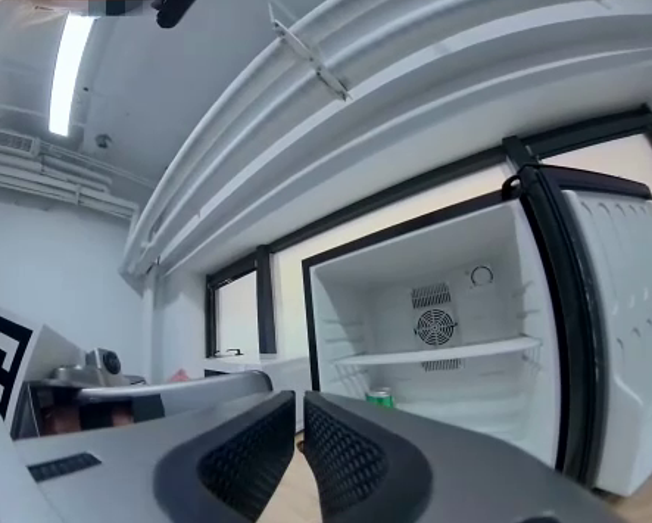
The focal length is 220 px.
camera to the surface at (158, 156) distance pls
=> 2.16 metres.
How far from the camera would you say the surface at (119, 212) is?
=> It's roughly 2.02 metres from the lens.
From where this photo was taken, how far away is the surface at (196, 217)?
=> Its depth is about 1.50 metres.
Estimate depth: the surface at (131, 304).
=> 2.02 metres.
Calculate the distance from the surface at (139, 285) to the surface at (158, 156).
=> About 1.62 metres apart.
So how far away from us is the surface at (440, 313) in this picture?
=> Maybe 0.46 metres.
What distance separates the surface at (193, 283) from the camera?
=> Estimated at 1.97 metres.
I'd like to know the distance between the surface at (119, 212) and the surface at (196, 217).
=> Somewhere around 1.61 metres.
